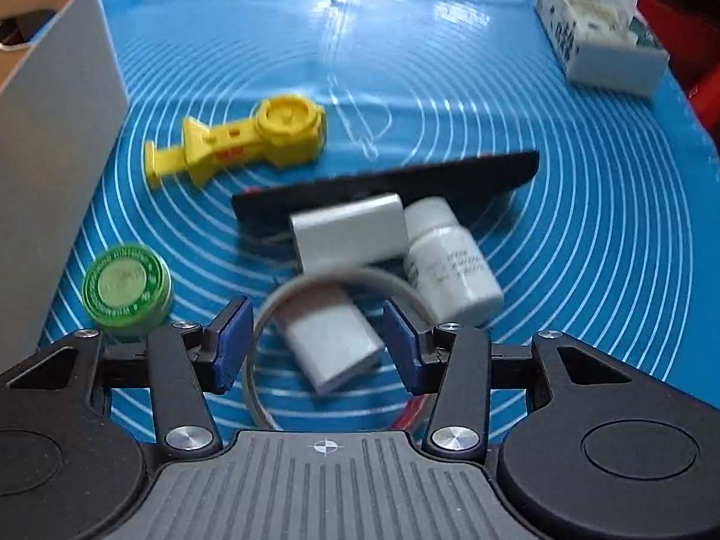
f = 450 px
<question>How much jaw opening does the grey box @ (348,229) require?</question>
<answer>around 2.7 cm</answer>
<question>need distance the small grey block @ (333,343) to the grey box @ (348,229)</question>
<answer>around 5.0 cm</answer>
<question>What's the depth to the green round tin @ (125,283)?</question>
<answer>around 20.8 cm</answer>
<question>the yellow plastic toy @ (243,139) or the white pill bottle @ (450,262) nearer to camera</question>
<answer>the white pill bottle</answer>
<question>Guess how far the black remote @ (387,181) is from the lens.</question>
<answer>around 21.2 cm</answer>
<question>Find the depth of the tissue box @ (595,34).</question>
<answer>around 28.3 cm</answer>
